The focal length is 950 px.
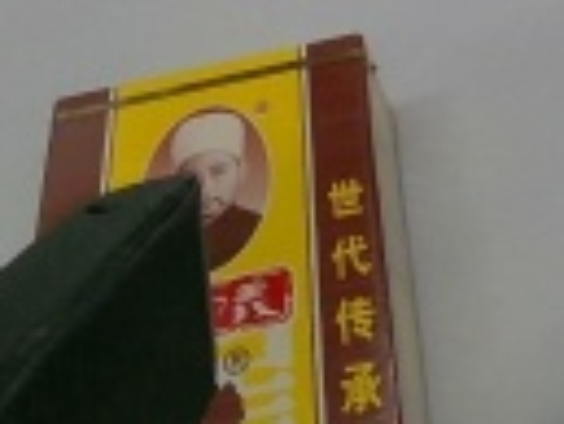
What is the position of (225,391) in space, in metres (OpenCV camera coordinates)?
(-0.007, 0.026, 0.142)

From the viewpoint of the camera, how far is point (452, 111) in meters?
0.183

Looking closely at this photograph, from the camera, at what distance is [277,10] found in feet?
0.697

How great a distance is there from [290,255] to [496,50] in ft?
0.224

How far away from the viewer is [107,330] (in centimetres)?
8.0

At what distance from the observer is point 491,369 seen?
0.154m

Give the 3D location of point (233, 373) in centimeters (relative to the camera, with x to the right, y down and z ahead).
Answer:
(-0.6, 2.3, 14.4)

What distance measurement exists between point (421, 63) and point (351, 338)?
7.4 cm

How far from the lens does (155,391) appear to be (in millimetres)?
89

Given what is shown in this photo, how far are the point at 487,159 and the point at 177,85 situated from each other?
58mm

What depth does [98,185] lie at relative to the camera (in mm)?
170

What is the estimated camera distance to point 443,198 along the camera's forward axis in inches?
6.85

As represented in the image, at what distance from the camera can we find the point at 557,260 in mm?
160

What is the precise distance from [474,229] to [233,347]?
5.0 centimetres

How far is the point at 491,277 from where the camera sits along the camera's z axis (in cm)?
16.3

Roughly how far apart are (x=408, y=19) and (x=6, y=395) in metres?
0.149

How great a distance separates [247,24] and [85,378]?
5.77 inches

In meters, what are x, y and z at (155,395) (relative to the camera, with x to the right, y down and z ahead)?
(-0.010, 0.016, 0.089)
